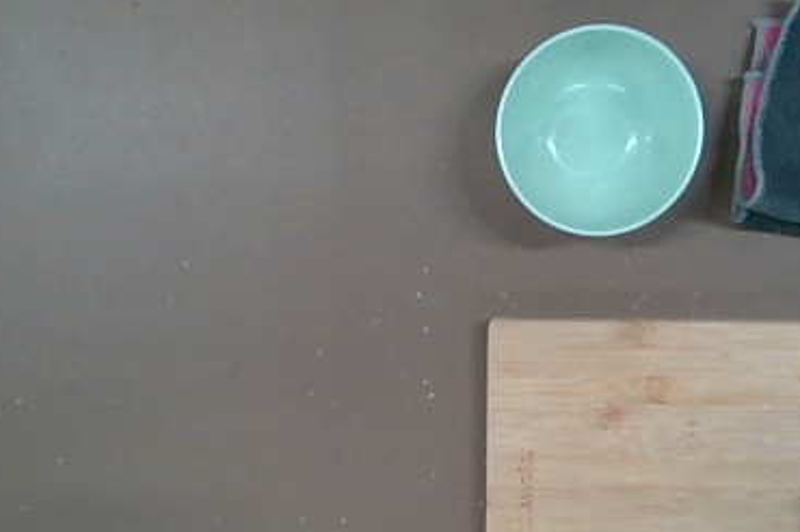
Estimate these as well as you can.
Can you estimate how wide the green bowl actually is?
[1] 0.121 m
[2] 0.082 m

1

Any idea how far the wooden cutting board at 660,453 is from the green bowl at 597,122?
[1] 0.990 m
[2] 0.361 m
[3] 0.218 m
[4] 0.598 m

3

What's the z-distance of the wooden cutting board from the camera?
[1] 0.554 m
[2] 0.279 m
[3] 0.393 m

1

